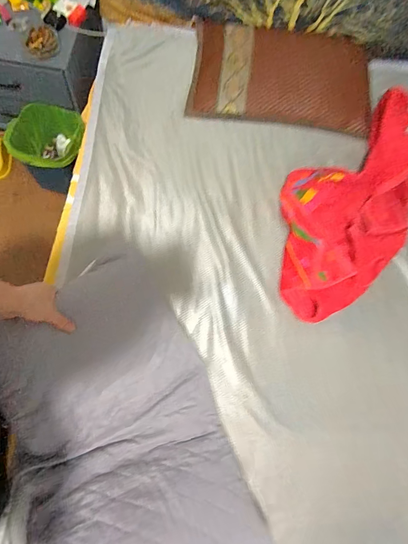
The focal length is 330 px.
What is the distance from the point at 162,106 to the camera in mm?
1003

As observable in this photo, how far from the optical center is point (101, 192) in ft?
2.86

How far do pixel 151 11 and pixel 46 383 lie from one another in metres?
1.16

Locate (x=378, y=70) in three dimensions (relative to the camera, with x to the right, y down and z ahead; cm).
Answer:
(58.4, -68.5, 113.6)

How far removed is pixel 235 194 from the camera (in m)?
0.96

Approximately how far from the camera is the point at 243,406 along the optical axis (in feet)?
2.58

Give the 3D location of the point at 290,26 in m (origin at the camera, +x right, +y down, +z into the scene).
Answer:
(0.273, -0.785, 1.040)

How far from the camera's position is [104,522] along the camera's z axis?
523mm

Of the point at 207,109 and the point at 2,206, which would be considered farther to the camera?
the point at 2,206

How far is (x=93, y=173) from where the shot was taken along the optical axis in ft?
2.87

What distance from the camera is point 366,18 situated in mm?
1053

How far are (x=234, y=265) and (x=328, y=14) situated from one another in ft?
2.83

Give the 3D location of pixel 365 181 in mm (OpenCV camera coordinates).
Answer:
(463, -265, 989)

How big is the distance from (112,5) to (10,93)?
1.480 feet

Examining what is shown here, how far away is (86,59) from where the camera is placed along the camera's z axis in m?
0.95

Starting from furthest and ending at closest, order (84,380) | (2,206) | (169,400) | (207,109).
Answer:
(2,206) → (207,109) → (169,400) → (84,380)

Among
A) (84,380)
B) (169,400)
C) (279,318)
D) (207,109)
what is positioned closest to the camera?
(84,380)

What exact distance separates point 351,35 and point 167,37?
606 millimetres

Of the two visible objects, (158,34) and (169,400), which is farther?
(158,34)

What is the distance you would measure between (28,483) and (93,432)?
136 millimetres

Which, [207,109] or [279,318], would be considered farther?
[207,109]

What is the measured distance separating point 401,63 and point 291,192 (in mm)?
637

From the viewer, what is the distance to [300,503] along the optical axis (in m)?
0.79
